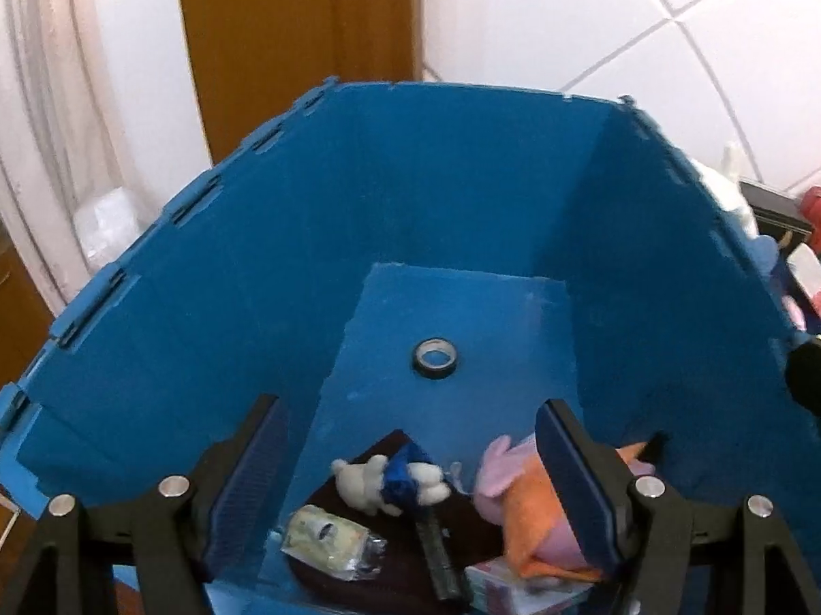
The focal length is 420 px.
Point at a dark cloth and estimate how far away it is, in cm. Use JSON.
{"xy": [381, 581], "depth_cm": 30.3}
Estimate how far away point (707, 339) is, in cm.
22.5
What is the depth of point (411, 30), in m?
0.55
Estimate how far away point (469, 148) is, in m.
0.54
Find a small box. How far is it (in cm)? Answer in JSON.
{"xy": [511, 591], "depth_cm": 24.0}
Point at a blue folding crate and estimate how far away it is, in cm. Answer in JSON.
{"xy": [218, 323], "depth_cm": 29.7}
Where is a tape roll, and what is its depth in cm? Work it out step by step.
Location: (434, 358)
Endpoints: (412, 358), (458, 358)
Span in the image = 458 - 412 = 46 px
Actual span ~ 5.7 cm
Depth = focal length * actual span / span in the image = 420 * 5.7 / 46 = 52.0 cm
